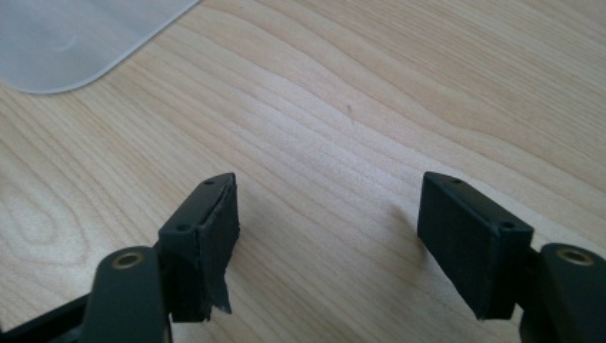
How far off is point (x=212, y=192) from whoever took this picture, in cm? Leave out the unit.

7.9

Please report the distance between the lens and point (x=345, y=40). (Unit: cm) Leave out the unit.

14.3

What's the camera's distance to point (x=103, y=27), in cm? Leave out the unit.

14.2

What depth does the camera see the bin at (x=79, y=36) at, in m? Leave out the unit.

0.139

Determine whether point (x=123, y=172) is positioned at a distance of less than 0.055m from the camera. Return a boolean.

false

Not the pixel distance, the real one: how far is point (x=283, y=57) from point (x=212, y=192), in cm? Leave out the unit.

8.2

